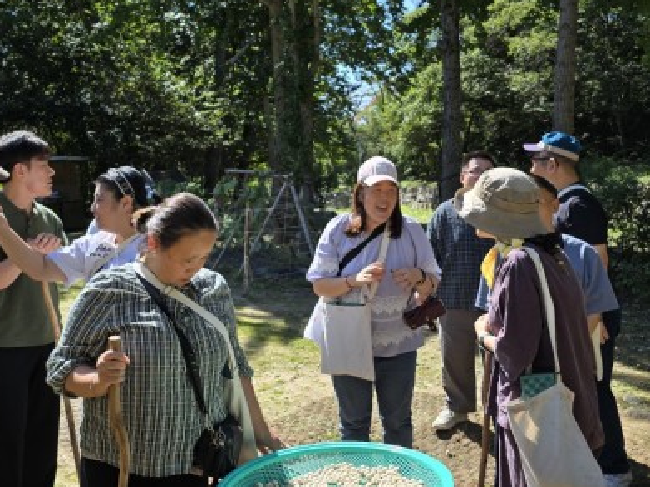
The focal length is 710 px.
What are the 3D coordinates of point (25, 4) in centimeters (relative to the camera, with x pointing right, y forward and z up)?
(-1021, 2316, 817)

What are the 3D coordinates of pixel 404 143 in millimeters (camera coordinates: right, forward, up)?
(3377, 30297, 4267)

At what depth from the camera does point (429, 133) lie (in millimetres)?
29303

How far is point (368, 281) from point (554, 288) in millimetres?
1064

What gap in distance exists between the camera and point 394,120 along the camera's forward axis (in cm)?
3200

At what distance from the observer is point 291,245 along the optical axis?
44.9 feet

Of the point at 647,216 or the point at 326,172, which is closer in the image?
the point at 647,216

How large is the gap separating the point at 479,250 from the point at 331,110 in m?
17.8

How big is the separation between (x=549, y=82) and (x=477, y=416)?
73.9 feet

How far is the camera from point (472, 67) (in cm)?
2725

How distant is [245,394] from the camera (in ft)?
8.45

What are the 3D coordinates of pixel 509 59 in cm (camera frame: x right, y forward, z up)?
(741, 2884, 746)

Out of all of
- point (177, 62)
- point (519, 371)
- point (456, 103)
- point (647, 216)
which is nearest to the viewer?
point (519, 371)

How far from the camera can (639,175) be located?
11.8 m

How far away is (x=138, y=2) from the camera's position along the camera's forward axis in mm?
18840

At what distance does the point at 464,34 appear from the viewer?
26.5m

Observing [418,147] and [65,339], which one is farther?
[418,147]

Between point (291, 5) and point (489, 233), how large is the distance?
15254 millimetres

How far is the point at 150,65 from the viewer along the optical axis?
23.4 meters

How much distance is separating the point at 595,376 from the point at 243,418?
166 centimetres

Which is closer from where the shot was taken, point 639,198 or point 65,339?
point 65,339

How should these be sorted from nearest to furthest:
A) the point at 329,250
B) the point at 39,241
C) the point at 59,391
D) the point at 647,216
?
1. the point at 59,391
2. the point at 39,241
3. the point at 329,250
4. the point at 647,216

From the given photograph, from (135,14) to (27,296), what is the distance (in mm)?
17331
